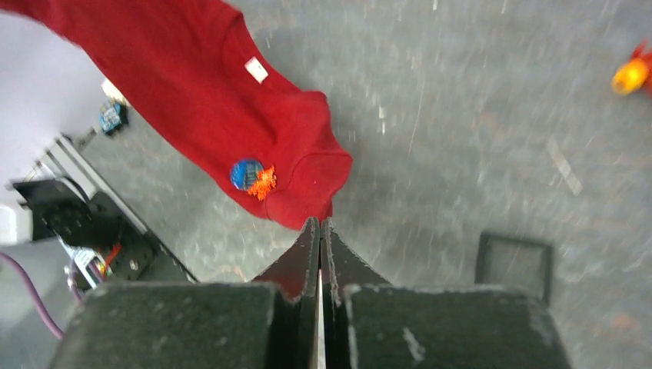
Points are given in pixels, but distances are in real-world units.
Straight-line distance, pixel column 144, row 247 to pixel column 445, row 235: 44.5 cm.
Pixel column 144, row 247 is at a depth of 51.9 cm.
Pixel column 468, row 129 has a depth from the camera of 42.7 cm.
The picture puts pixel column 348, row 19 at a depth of 55.3 cm.
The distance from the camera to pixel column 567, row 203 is 36.5 cm.
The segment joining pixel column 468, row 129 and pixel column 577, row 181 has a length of 13.3 cm.
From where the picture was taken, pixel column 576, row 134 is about 38.5 cm away.
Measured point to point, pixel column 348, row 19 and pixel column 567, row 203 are 41.9 cm apart.
